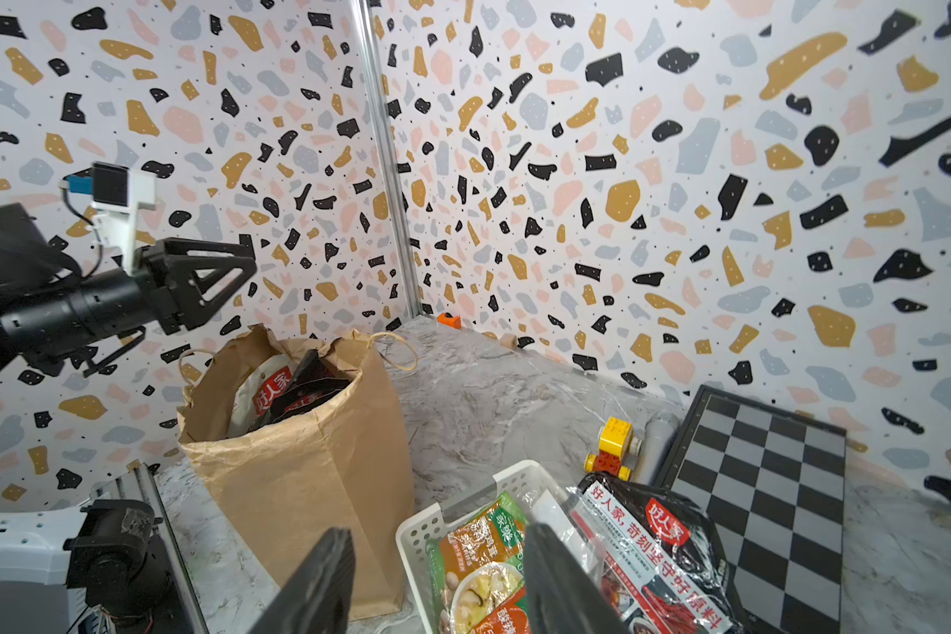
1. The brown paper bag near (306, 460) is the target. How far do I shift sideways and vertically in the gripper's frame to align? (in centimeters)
Move the gripper 12.4 cm to the left and 16.4 cm down.
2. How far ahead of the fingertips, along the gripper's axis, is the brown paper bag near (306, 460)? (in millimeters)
Looks like 193 mm.
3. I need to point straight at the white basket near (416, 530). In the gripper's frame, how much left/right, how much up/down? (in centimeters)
The sideways and vertical offset from the gripper's axis to the white basket near (416, 530) is 3.1 cm to the left and 32.4 cm down.
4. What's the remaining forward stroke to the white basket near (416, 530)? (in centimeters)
Approximately 24.7 cm.
